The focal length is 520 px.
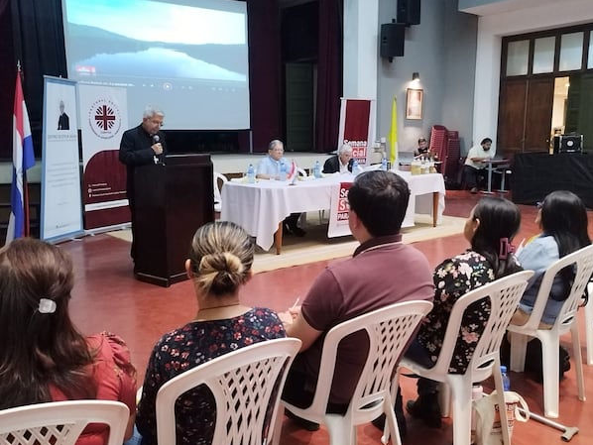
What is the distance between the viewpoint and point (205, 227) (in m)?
1.33

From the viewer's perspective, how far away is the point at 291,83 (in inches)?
398

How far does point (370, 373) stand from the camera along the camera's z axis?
4.94 feet

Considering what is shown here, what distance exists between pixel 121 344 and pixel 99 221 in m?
5.43

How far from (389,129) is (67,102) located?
601cm

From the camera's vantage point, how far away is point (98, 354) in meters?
1.07

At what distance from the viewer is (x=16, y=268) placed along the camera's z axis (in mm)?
964

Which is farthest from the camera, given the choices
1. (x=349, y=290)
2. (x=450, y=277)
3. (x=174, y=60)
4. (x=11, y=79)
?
(x=174, y=60)

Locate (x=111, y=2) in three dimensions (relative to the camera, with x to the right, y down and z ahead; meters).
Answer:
(-2.32, -2.76, 6.61)

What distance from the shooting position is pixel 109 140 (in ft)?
20.4

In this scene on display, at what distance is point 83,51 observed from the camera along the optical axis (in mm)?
6407

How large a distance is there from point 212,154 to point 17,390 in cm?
731

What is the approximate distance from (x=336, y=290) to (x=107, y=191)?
5.39 m

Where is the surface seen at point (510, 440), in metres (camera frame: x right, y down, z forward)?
(0.81, 0.82, 1.97)

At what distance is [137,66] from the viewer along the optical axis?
22.7 ft

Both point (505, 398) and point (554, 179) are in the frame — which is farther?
point (554, 179)

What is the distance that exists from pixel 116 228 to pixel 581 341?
5178 millimetres

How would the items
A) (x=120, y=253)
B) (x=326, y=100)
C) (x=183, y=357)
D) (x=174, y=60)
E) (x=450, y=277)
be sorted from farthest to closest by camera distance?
(x=326, y=100) → (x=174, y=60) → (x=120, y=253) → (x=450, y=277) → (x=183, y=357)

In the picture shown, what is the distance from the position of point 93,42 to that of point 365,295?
6.16 meters

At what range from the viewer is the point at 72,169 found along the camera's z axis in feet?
19.0

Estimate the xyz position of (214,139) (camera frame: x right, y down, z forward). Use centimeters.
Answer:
(-131, -133, 841)

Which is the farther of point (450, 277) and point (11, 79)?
point (11, 79)

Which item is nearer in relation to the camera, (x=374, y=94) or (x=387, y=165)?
(x=387, y=165)
